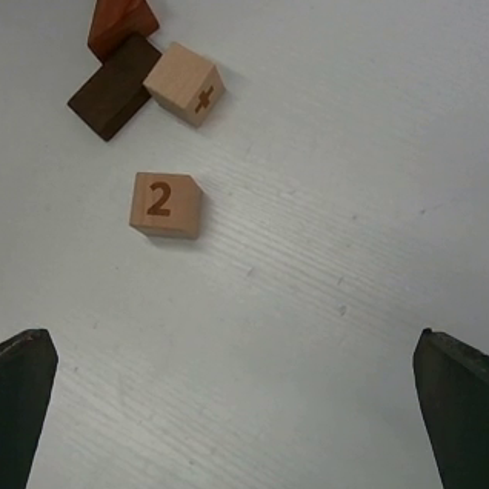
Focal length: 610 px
### If the dark brown block located at (109, 99) is dragged toward the cube located at (185, 85), which side of the dark brown block located at (109, 99) leads, left or right?
Right.

### To crop this photo so the dark brown block located at (109, 99) is cut out but the cube located at (185, 85) stays in, which side should be trimmed: left or right?
Left.

